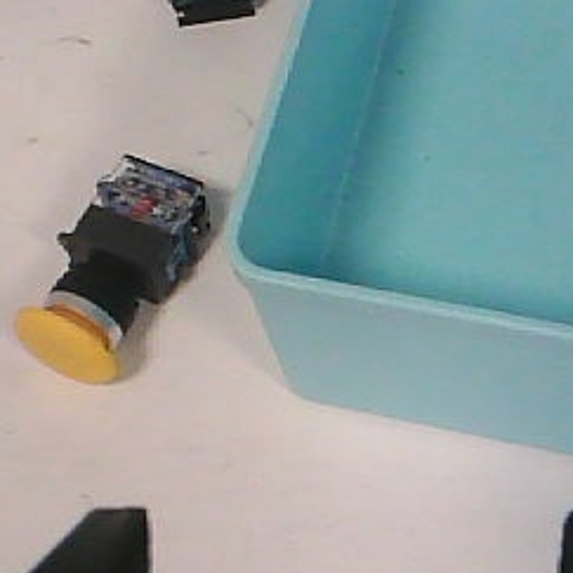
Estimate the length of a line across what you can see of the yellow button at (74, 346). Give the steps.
Real size ~ 3.8 cm
Endpoints: (16, 317), (119, 368)
Size in pixels = sqrt((119 - 16)**2 + (368 - 317)**2) = 115 px
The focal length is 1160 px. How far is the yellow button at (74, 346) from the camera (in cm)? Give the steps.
Distance from the camera = focal length * real size / size in pixels = 1160 * 3.8 / 115 = 38.3 cm
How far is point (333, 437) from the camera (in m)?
0.405
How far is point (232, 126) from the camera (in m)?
0.467
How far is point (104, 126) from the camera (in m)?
0.466
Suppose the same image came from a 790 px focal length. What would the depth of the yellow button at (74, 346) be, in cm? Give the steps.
Distance from the camera = focal length * real size / size in pixels = 790 * 3.8 / 115 = 26.1 cm
